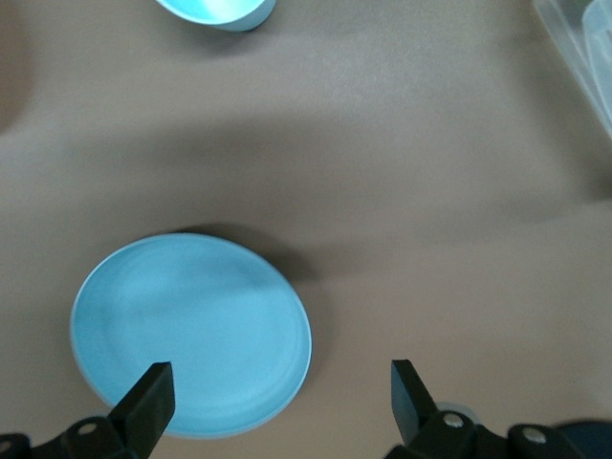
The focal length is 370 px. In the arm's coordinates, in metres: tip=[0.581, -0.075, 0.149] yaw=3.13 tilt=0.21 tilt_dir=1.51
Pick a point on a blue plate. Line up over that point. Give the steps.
Blue plate: at (194, 301)
Where the gripper would land: (295, 245)
Offset right in the picture ≈ -0.088 m
Offset up in the picture ≈ -0.049 m
Picture right, in the arm's axes = (cos(yaw), sin(yaw)) = (cos(3.13), sin(3.13)) = (-1.000, 0.012)
Picture up, in the arm's axes = (-sin(yaw), cos(yaw)) = (-0.012, -1.000)
Move = offset right * picture right + offset up * picture up = -0.088 * (-1.000, 0.012) + (-0.049) * (-0.012, -1.000) = (0.089, 0.048) m
Goal = tip + move = (0.581, -0.075) + (0.089, 0.048) = (0.670, -0.027) m
Length of the move = sqrt(0.089^2 + 0.048^2) = 0.101 m
Already lined up (within 0.02 m)? 0.101 >= 0.02, so no
